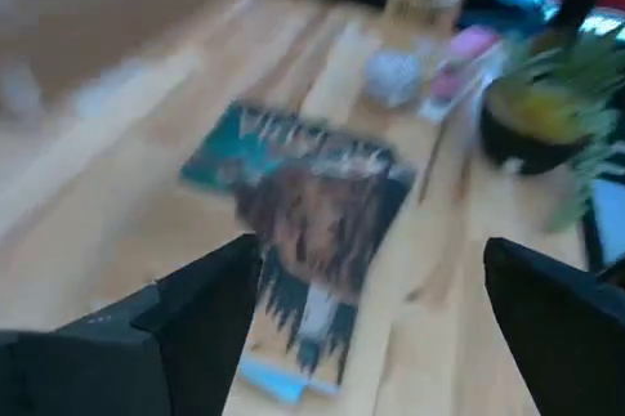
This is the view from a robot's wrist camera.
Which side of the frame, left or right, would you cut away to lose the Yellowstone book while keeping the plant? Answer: Left
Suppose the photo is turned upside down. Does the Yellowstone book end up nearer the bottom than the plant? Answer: No
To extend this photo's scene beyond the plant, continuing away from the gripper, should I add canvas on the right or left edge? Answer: Right
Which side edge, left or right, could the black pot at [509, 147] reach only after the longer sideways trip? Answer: Left
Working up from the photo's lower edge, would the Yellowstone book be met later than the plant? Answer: No
